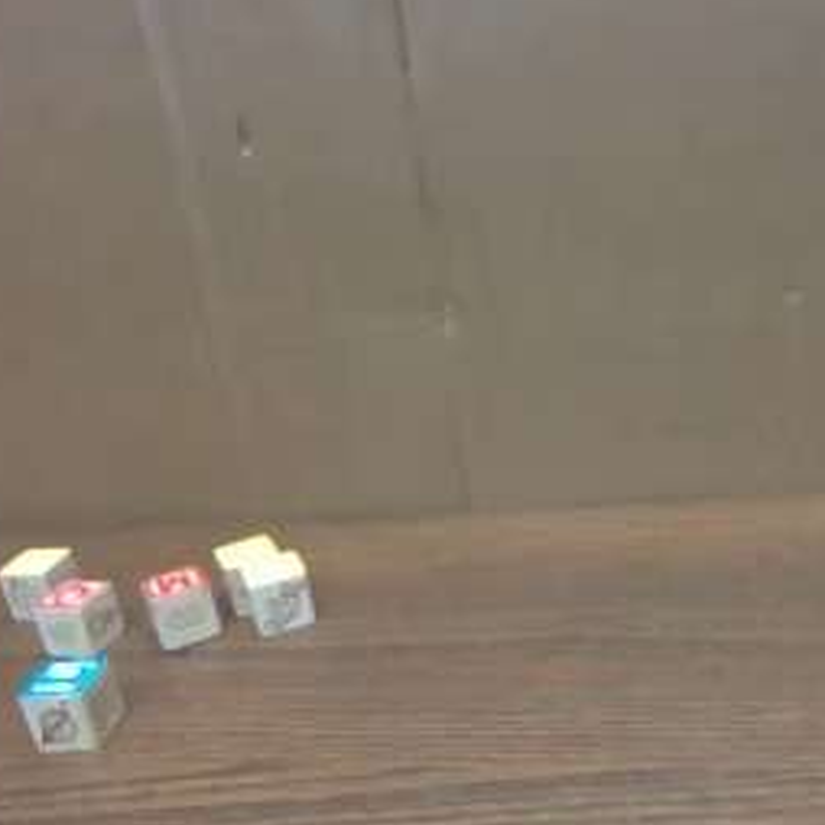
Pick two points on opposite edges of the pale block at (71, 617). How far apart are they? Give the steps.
True size ≈ 4.2 cm
Endpoints: (34, 617), (121, 617)
Apparent size = 121 - 34 = 87 px
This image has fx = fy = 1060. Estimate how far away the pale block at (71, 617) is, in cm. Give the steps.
Depth = focal length * true size / apparent size = 1060 * 4.2 / 87 = 51.2 cm
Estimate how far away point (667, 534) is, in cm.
59.4
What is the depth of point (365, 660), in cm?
50.7
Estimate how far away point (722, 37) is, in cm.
51.6
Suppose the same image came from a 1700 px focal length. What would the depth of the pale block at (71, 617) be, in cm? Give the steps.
Depth = focal length * true size / apparent size = 1700 * 4.2 / 87 = 82.1 cm
